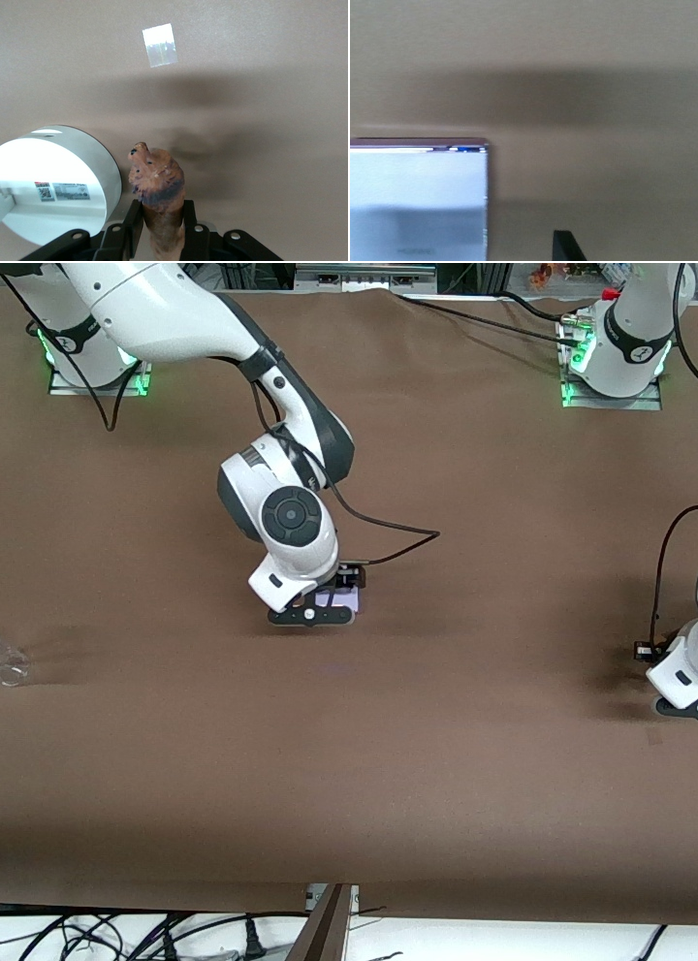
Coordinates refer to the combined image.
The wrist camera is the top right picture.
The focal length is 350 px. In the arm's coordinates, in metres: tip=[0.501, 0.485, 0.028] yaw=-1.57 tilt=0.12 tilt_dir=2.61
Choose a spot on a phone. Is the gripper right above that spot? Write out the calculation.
Phone: pixel (415, 213)
Going straight down, the gripper lands at: (456, 223)
Offset right in the image ≈ -0.020 m
Offset up in the image ≈ 0.006 m
Image right, in the arm's axes = (cos(yaw), sin(yaw)) = (cos(-1.57), sin(-1.57)) = (0.001, -1.000)
Image up, in the arm's axes = (-sin(yaw), cos(yaw)) = (1.000, 0.001)
Move = offset right × image right + offset up × image up = -0.020 × (0.001, -1.000) + 0.006 × (1.000, 0.001) = (0.006, 0.020) m
Target = tip + move = (0.501, 0.485) + (0.006, 0.020) = (0.507, 0.505) m
Length of the move = √(0.006² + 0.020²) = 0.021 m
Lined up (within 0.02 m)? 0.021 ≥ 0.02, so no
